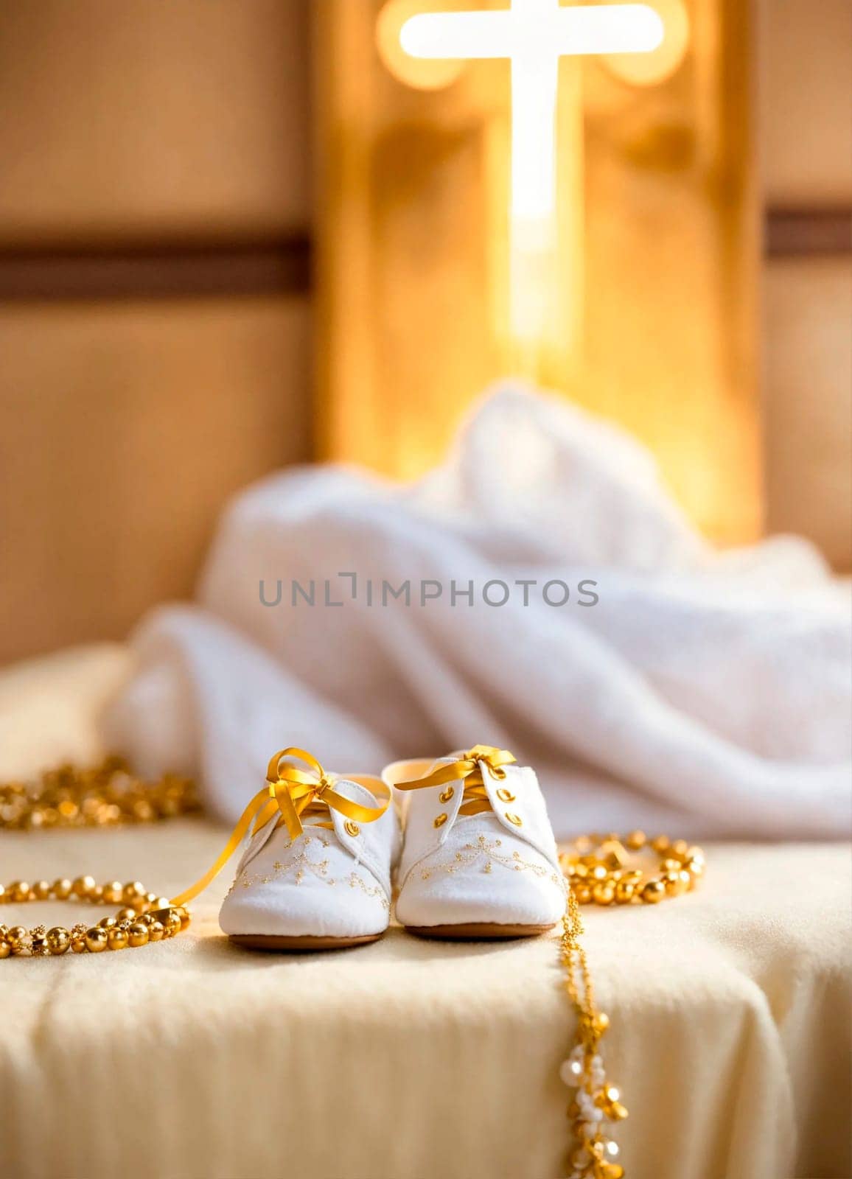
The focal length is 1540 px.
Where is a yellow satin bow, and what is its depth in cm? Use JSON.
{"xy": [290, 807], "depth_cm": 57.7}
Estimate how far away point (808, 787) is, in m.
0.680
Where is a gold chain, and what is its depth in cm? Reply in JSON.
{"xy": [626, 881], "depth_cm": 62.4}
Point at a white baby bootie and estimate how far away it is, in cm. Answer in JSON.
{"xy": [313, 860], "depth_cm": 56.0}
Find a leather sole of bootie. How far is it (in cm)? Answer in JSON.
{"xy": [300, 942], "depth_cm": 54.4}
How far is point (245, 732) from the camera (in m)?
0.777
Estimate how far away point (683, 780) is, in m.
0.695
